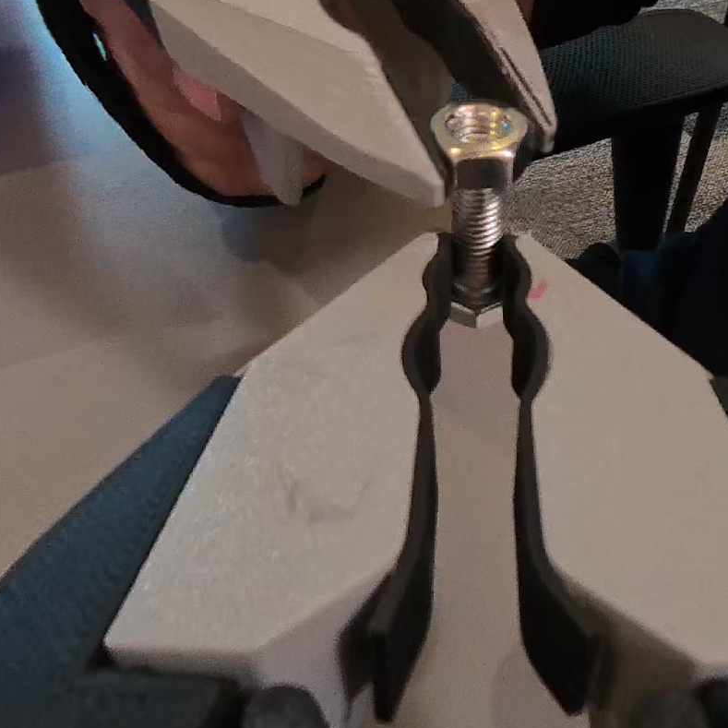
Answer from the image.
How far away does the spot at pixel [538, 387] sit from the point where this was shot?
Roughly 0.099 m from the viewpoint.
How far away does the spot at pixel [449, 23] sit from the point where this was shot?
Roughly 0.131 m from the viewpoint.
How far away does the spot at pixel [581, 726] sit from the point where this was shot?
Roughly 0.163 m from the viewpoint.
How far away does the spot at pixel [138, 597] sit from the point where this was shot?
Roughly 0.075 m from the viewpoint.
